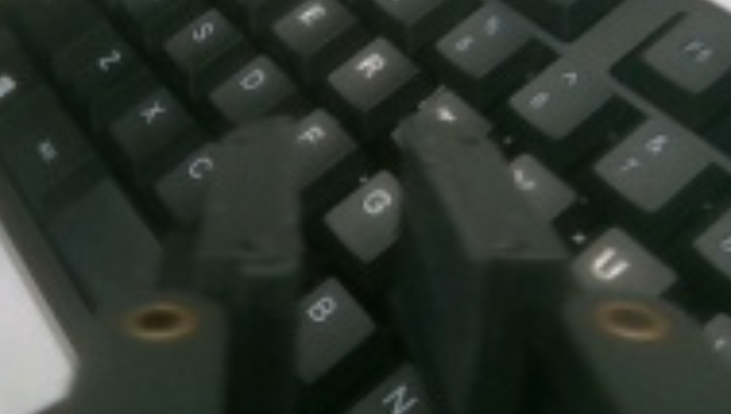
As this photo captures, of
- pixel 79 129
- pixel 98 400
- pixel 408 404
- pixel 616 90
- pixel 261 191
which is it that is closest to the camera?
pixel 98 400

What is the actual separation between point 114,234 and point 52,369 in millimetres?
31

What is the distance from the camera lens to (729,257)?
0.129m

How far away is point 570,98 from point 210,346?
0.099 metres

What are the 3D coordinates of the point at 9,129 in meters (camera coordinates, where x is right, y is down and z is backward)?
(-0.074, -0.016, -0.168)

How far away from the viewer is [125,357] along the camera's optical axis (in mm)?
63

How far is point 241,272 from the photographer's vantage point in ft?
0.238

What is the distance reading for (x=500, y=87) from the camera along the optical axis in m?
0.154

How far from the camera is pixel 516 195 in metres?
0.084

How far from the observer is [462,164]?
89 mm

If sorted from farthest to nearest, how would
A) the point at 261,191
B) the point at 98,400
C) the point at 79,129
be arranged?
the point at 79,129
the point at 261,191
the point at 98,400

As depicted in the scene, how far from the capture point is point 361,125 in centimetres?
15.5

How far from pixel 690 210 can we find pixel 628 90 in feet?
0.081

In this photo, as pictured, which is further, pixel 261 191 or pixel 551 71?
pixel 551 71

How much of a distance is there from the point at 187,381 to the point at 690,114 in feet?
0.362

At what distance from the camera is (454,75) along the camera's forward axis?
0.156 m

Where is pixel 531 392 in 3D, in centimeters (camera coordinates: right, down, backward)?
(1.4, 1.6, -7.7)

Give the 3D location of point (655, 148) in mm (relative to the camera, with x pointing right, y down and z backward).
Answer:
(46, -10, -140)

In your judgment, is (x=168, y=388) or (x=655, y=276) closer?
(x=168, y=388)

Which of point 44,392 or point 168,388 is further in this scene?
point 44,392

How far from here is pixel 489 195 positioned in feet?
0.275

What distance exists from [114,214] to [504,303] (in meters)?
0.098

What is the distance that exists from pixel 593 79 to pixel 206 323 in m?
0.101
